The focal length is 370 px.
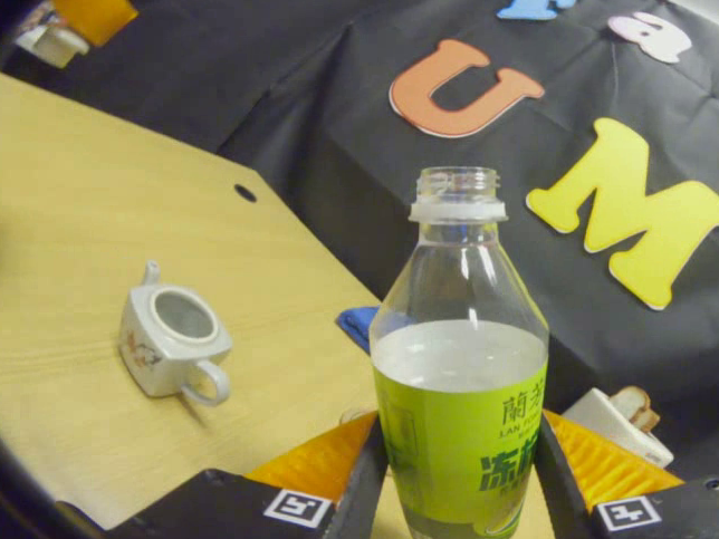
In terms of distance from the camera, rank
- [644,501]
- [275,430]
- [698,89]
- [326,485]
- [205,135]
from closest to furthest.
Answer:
[644,501], [326,485], [275,430], [698,89], [205,135]

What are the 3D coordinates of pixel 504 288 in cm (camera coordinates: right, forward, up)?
(4.2, 10.0, -0.7)

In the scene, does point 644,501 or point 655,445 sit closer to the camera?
point 644,501

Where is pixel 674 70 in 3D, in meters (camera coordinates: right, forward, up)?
(0.788, 0.534, 0.632)

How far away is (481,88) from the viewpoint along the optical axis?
764mm

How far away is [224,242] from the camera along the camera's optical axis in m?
0.535

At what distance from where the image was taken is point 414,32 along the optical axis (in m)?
0.899

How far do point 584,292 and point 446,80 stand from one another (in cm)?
70.5

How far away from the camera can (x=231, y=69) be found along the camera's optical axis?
2.942 feet

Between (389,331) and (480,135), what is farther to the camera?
(480,135)

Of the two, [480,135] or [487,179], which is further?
[480,135]

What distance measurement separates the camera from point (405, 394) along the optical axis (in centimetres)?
10.0

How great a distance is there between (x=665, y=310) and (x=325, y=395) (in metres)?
0.600

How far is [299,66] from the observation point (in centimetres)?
100.6

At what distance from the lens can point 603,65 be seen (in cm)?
63.3

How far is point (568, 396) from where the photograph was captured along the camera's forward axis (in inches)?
21.18

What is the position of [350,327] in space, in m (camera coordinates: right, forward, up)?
(-0.016, 0.521, -0.095)

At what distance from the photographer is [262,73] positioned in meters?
0.968

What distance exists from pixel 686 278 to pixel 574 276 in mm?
233

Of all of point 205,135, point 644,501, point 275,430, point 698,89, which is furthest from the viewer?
point 205,135

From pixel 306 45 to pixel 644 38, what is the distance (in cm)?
107.0

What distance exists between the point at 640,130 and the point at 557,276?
45.2 cm

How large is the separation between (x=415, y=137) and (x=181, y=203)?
0.555 m
